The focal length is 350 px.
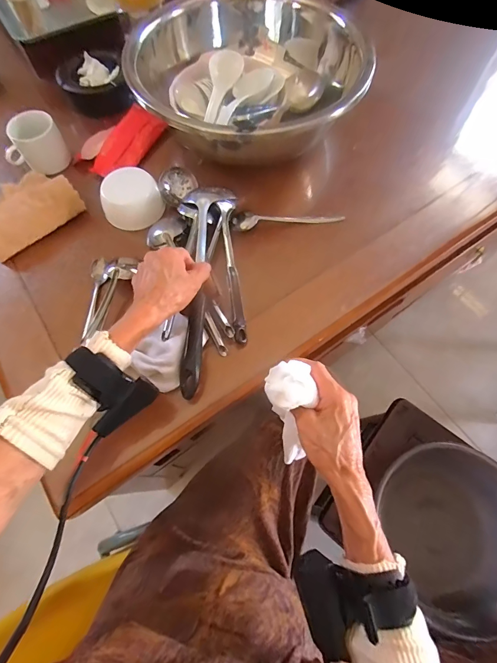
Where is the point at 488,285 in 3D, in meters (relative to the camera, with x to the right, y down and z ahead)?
(0.785, -0.152, 1.120)

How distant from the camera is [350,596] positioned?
29.1 centimetres

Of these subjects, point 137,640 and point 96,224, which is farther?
point 96,224

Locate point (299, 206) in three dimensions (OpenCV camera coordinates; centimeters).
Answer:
(10.4, -25.3, 69.0)

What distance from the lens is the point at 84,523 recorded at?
0.799m

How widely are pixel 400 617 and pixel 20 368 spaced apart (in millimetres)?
487

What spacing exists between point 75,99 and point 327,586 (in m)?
0.871

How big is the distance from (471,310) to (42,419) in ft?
3.917

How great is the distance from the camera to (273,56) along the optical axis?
58.4 centimetres

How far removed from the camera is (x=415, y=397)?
3.035ft

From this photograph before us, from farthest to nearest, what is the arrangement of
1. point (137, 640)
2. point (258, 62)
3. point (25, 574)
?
point (25, 574) > point (258, 62) > point (137, 640)

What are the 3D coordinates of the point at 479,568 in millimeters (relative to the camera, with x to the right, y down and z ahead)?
(349, 357, 532)

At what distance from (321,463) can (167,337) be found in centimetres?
23.6

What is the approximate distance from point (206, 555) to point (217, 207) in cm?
44.9

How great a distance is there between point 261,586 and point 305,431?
20.2 centimetres

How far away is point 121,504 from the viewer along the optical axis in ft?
2.729

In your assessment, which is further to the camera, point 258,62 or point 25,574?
point 25,574

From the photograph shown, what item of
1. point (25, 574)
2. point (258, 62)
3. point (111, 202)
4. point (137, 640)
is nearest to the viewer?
point (137, 640)

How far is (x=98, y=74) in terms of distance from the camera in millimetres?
636

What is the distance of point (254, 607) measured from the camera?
14.15 inches

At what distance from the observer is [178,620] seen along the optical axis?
1.080ft

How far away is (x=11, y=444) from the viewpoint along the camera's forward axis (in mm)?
286

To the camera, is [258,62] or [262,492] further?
[258,62]
